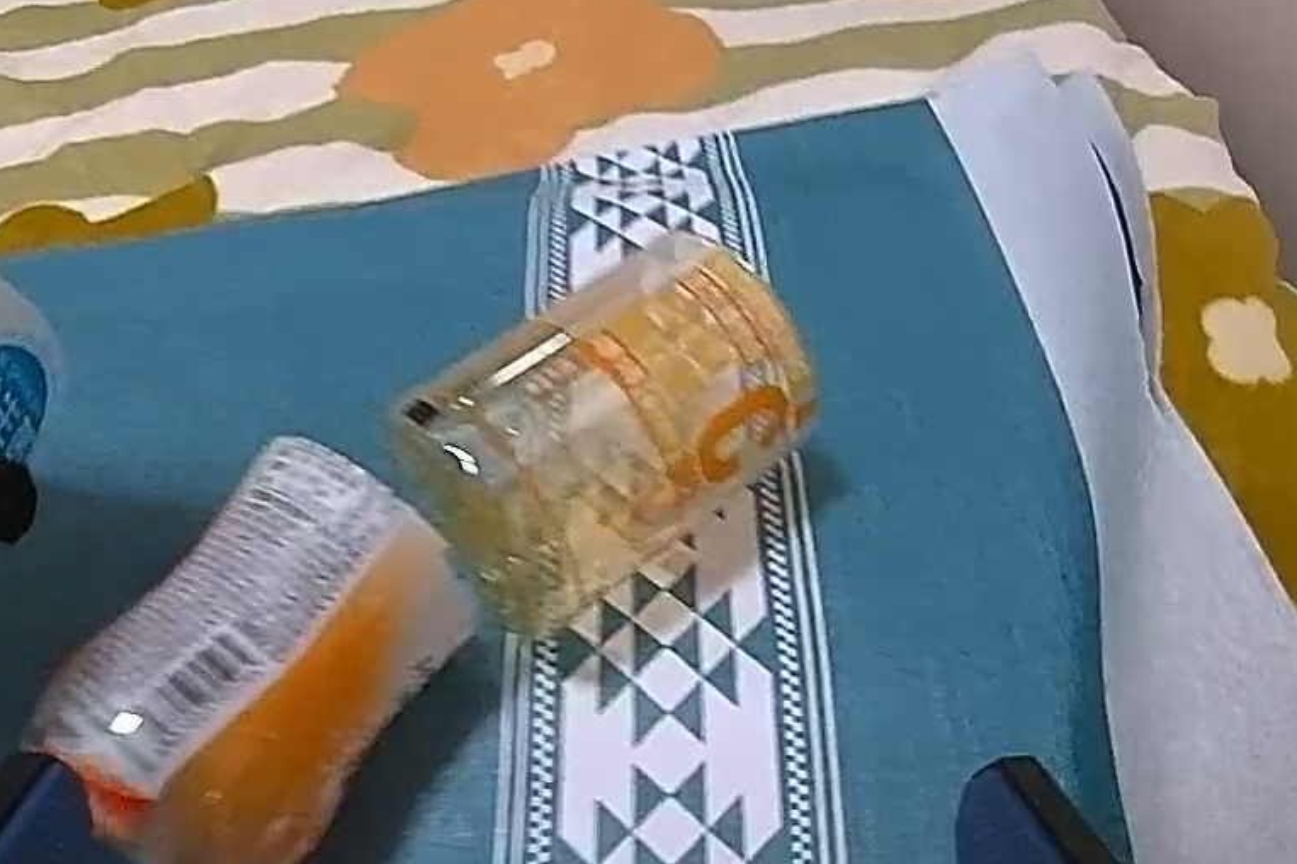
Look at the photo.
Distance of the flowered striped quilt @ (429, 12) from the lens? Roughly 81.0 cm from the viewpoint.
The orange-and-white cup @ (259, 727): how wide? 5.2 cm or so.
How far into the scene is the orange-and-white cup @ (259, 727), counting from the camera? 17.8 cm from the camera.
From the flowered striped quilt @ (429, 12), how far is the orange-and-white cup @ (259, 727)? It's about 76.3 cm.
